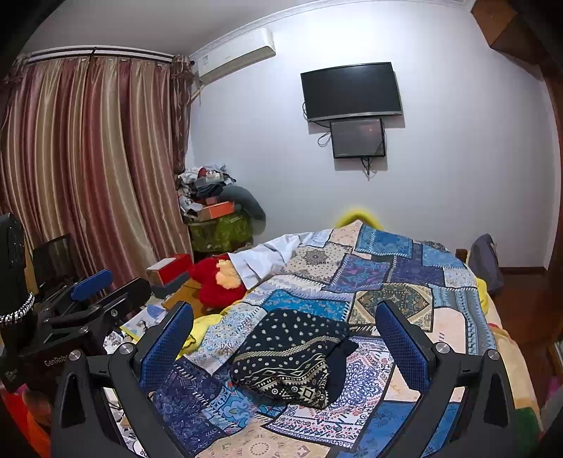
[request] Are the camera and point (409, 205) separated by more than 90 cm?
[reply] yes
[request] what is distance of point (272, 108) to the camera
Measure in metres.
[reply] 1.662 m
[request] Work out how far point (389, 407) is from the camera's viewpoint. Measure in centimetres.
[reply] 24.4 cm
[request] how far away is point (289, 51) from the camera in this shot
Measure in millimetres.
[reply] 1395 mm
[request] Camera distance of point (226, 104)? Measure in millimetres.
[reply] 1821 mm
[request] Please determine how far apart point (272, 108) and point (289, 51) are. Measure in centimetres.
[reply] 59.8 cm
